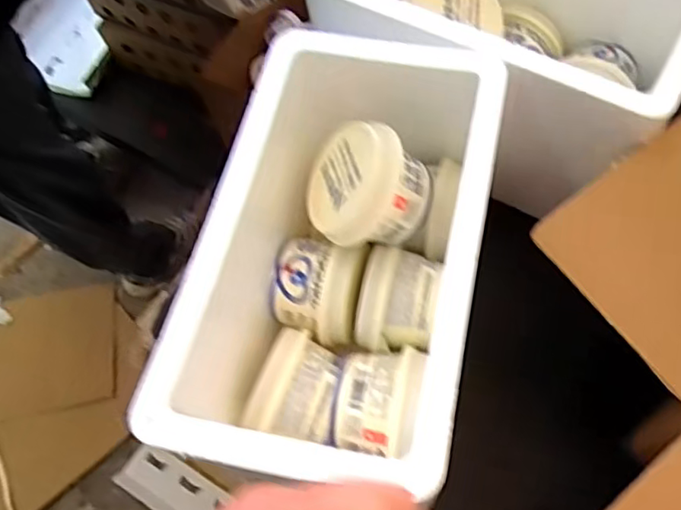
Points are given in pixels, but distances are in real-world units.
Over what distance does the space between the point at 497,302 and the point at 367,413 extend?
16.6 centimetres

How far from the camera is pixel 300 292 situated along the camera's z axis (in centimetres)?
44.4

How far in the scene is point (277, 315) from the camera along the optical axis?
1.498 feet

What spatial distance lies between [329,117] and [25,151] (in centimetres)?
60.7

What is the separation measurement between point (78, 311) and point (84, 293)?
4.3 centimetres

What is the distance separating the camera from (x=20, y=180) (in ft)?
3.089

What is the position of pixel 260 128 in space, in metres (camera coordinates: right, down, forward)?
(-0.050, -0.082, 0.396)

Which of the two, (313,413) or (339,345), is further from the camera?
(339,345)

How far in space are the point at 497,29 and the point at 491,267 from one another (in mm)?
196

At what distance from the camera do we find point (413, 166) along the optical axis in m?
0.413

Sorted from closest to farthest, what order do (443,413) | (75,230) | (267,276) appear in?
(443,413), (267,276), (75,230)

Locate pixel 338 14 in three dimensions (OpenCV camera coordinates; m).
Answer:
(-0.001, -0.181, 0.453)

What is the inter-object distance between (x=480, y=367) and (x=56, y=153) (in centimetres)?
75.0

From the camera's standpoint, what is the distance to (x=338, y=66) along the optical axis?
45.6 cm

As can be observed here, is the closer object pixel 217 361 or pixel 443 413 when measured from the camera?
pixel 443 413

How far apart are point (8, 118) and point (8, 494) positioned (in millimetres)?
813

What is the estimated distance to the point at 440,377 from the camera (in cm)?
31.1

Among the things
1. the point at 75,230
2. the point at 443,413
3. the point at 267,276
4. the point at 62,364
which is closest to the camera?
the point at 443,413

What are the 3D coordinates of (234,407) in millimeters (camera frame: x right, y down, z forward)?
(-68, 100, 412)

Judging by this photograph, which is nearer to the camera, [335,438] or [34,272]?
[335,438]

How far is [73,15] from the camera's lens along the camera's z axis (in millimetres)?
1445

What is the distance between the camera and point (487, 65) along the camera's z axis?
0.395 meters

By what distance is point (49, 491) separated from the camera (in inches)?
51.05
